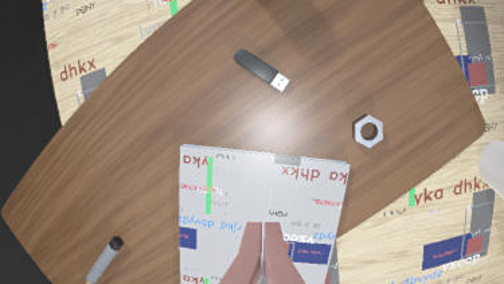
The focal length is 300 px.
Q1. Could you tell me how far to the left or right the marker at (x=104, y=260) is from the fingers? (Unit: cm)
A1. Left: 19 centimetres.

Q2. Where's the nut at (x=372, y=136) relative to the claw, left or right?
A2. Right.

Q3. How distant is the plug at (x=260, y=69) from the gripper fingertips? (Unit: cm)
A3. About 16 centimetres.

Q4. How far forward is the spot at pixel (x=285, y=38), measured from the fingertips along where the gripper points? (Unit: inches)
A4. About 6 inches.

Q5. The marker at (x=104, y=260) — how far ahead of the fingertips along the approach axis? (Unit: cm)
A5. About 14 centimetres.

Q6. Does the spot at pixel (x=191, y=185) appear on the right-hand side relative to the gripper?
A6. Nope.

